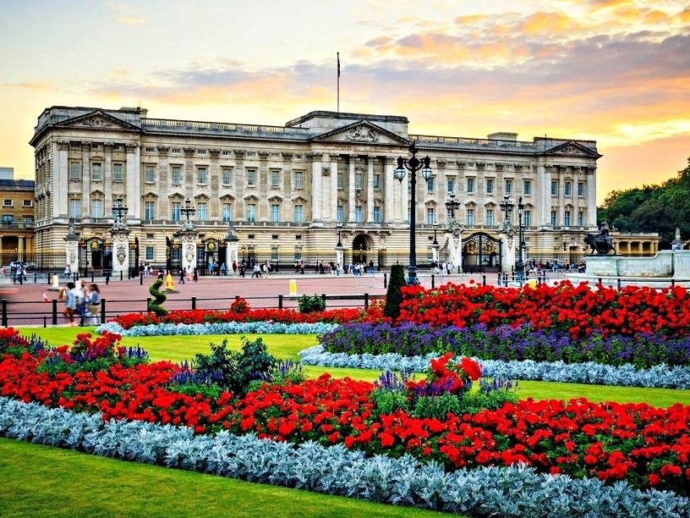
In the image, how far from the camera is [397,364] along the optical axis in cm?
1739

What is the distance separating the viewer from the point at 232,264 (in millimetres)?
78083

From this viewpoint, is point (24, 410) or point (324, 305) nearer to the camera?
point (24, 410)

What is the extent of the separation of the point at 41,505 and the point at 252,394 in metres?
3.32

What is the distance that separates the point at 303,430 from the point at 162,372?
12.2 feet

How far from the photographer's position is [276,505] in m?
8.65

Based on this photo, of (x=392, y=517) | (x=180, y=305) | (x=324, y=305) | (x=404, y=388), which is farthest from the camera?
(x=180, y=305)

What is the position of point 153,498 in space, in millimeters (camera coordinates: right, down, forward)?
(-1977, 2475, 8894)

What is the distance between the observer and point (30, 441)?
1136cm

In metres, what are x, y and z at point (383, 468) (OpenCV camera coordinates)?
(0.40, 2.18, 8.95)

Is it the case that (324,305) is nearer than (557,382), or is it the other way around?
(557,382)

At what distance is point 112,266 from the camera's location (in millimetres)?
73727

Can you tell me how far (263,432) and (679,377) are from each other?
8119mm

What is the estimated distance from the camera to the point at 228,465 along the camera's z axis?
9.77 m

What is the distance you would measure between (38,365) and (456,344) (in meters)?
8.25

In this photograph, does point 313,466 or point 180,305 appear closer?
point 313,466

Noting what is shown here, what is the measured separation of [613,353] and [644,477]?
26.3 feet

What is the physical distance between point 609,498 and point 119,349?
9.09 m

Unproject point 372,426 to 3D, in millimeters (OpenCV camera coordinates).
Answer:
(315, 1914, 9867)

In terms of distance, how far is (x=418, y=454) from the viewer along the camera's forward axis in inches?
369

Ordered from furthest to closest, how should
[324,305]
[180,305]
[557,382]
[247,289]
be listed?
1. [247,289]
2. [180,305]
3. [324,305]
4. [557,382]

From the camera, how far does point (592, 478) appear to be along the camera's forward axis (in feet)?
27.6

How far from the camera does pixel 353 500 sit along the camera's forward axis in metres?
8.86
